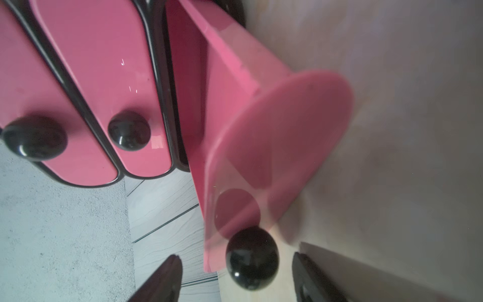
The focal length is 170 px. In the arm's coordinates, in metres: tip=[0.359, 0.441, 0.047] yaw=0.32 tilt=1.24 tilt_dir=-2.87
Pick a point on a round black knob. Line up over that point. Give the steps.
Round black knob: at (252, 259)
Spot straight below the gripper: (288, 241)
Gap right in the picture ≈ 0.012 m (measured parallel to the ground, though from here the point appears left of the landing spot)
Gap up in the picture ≈ 0.012 m (measured parallel to the ground, though from here the point appears below the landing spot)
Picture right, in the arm's axes = (cos(yaw), sin(yaw)) = (cos(0.32), sin(0.32)) = (0.949, 0.315)
Picture up, in the arm's axes = (-sin(yaw), cos(yaw)) = (-0.315, 0.949)
Move = gap right × picture right + gap up × picture up = 0.012 × (0.949, 0.315) + 0.012 × (-0.315, 0.949) = (0.008, 0.015) m
Goal = tip + move = (0.359, 0.441) + (0.008, 0.015) = (0.367, 0.456) m
Distance to move = √(0.008² + 0.015²) = 0.017 m
Lined up before moving (within 0.02 m)? 0.017 < 0.02, so yes
